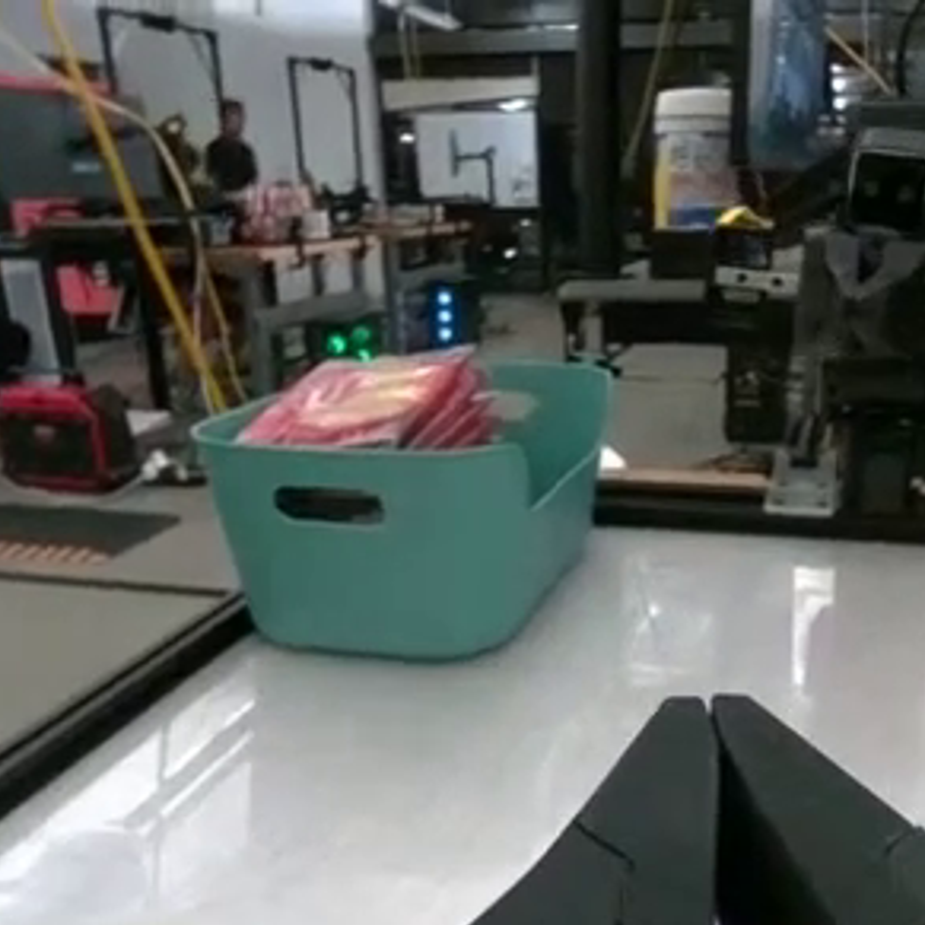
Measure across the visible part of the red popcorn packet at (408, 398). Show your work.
Real size: about 12.7 cm
Opposite edges: (278, 398), (487, 398)
Apparent size = 487 - 278 = 209 px
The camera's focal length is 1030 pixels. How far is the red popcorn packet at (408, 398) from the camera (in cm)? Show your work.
Depth = focal length * real size / apparent size = 1030 * 12.7 / 209 = 62.6 cm
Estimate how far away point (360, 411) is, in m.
0.566
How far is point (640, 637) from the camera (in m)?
0.580
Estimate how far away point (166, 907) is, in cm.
36.3
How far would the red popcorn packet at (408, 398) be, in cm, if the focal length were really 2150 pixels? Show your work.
Depth = focal length * real size / apparent size = 2150 * 12.7 / 209 = 130.6 cm
